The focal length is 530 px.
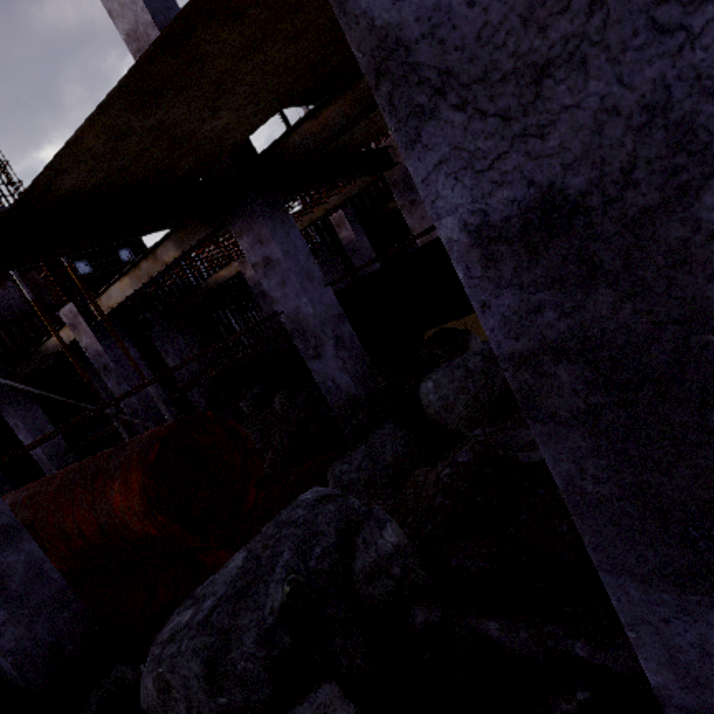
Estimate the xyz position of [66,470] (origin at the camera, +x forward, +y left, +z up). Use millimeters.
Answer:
(6286, 3425, -1374)

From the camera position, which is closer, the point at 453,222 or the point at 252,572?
the point at 453,222

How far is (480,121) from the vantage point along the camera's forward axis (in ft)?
2.66

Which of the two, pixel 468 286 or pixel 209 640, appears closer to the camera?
pixel 468 286

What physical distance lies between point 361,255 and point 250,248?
11.1 metres

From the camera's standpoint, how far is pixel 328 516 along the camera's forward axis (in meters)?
2.99

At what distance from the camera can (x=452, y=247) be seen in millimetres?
903

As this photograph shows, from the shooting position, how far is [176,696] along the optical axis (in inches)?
98.6

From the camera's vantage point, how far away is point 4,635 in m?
3.76

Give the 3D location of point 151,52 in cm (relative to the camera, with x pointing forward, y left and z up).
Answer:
(380, 136, 200)

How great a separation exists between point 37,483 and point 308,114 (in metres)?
5.73

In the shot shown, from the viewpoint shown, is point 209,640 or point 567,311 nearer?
point 567,311

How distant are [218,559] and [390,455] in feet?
8.67

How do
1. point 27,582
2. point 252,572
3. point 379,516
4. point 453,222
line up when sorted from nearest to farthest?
point 453,222
point 252,572
point 379,516
point 27,582

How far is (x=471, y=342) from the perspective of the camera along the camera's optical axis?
9087 millimetres

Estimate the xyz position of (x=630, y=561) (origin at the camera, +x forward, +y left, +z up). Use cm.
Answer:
(95, -52, -39)

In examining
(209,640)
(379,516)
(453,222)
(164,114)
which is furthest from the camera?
(164,114)

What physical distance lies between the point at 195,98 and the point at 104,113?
835 millimetres

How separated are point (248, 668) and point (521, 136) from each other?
7.95ft

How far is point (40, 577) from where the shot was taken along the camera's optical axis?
4.05m

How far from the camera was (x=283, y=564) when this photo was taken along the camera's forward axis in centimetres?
271

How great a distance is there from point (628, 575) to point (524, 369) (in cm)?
47

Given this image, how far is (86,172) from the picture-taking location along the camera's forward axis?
5.01 metres
